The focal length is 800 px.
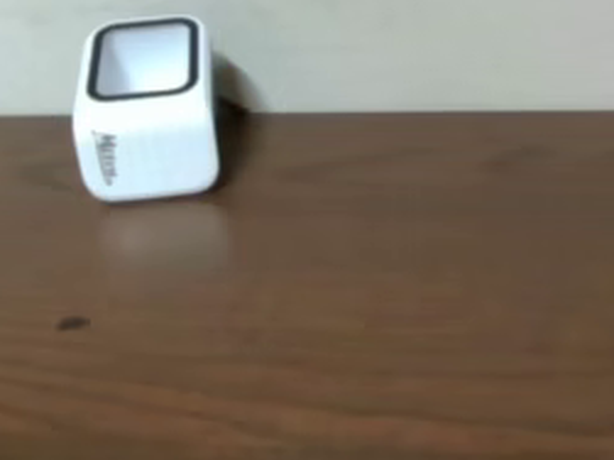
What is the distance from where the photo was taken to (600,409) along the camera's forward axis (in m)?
0.327

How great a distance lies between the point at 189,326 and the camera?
40.5cm

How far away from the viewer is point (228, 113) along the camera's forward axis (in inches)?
25.27

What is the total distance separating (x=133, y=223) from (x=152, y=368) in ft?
0.473

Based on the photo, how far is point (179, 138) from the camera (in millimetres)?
504

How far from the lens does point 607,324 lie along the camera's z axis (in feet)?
1.226

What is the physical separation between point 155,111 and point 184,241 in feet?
0.285

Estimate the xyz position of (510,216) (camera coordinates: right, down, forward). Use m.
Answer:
(0.121, -0.008, 0.467)

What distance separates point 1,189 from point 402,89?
298 mm

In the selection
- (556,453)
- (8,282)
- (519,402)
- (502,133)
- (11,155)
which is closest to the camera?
(556,453)

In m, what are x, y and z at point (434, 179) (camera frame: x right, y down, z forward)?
(0.084, -0.033, 0.515)

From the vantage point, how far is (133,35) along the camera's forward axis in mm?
556

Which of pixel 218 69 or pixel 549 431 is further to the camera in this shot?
pixel 218 69

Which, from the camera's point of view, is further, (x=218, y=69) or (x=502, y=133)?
(x=218, y=69)

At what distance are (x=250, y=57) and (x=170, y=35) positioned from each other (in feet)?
0.270

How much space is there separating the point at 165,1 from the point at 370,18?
0.513ft

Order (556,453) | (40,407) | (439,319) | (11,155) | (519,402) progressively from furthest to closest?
(11,155), (439,319), (40,407), (519,402), (556,453)

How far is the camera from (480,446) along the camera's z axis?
1.041 feet

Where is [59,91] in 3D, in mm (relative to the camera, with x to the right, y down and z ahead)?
(-201, -113, 664)

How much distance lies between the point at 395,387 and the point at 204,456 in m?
0.088

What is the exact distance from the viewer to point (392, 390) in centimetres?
35.1

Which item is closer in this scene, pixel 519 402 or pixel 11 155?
pixel 519 402

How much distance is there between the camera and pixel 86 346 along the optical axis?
40.0 centimetres
